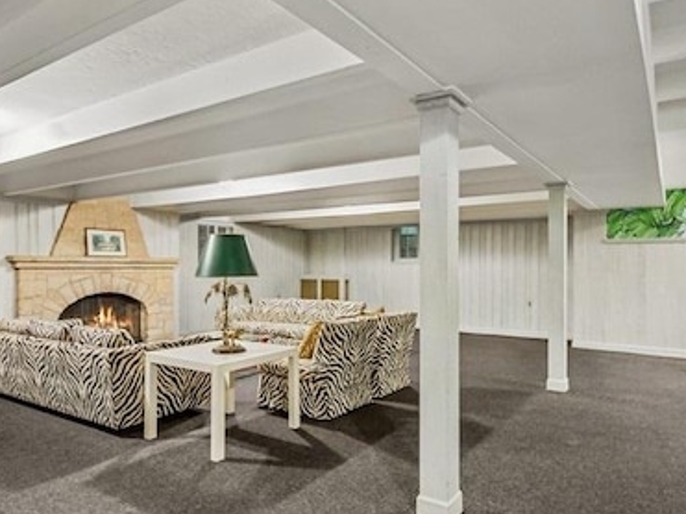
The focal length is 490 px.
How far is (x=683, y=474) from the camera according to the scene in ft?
9.01

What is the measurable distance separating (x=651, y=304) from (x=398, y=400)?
458 centimetres

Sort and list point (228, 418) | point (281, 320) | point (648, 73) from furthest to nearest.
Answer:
point (281, 320)
point (228, 418)
point (648, 73)

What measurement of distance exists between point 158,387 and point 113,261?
13.5 feet

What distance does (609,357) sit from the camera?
21.1 ft

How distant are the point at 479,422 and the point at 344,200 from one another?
4327 mm

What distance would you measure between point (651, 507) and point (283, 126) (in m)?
3.10

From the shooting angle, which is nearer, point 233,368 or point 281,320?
point 233,368

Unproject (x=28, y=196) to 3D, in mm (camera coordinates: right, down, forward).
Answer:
(-4057, -759, 6692)

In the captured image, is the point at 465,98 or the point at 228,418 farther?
the point at 228,418

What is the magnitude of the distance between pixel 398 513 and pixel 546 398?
8.74ft

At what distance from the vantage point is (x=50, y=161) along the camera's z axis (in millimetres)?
4563

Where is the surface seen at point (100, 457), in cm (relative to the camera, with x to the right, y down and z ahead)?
(-154, 130, 319)

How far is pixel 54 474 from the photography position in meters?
2.95

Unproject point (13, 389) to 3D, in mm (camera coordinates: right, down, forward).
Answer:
(-2972, 1216, 4602)

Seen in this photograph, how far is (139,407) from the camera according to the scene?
377cm

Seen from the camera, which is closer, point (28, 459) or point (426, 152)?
point (426, 152)

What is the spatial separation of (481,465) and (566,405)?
1713 millimetres

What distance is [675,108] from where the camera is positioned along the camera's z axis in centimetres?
341

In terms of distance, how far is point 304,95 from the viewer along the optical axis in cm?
257

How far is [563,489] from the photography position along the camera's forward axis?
2598 millimetres

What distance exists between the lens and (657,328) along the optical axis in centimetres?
666

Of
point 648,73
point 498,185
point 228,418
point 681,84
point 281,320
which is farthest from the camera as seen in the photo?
point 281,320
